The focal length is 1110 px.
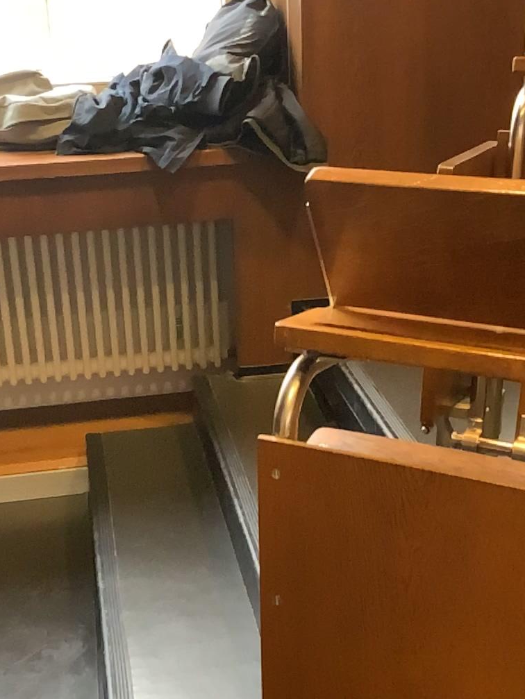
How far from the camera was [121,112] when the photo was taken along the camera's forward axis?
2932mm

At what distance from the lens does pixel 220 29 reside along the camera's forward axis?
310 centimetres

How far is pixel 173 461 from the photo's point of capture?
10.1 ft

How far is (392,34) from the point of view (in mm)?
2895

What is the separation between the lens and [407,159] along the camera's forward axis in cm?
294

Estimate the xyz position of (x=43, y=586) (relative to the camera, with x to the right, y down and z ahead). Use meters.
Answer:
(-0.55, 0.59, 2.74)

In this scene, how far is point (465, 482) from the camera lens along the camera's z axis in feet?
3.43

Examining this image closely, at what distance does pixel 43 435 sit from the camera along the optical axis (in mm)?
3352

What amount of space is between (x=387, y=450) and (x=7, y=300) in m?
2.46

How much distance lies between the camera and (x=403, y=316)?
1157 millimetres

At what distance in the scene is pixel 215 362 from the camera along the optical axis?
3.30 m

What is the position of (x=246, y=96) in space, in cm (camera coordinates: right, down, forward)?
(-4, -67, 299)

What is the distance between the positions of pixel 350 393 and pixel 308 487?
3.88 ft

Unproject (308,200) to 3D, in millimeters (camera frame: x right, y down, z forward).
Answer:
(48, -153, 1154)
